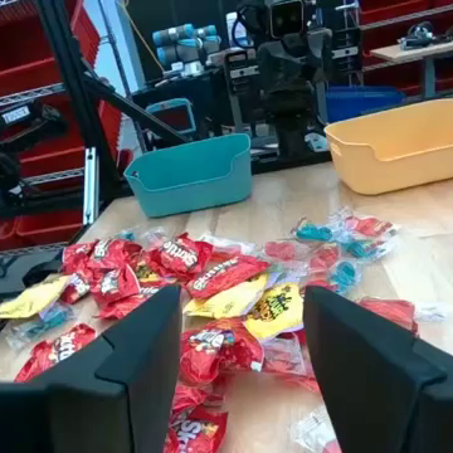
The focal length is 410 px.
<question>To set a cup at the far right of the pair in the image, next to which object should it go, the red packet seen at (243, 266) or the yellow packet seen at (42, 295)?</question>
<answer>The red packet</answer>
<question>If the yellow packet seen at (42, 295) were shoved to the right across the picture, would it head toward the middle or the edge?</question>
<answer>The middle</answer>
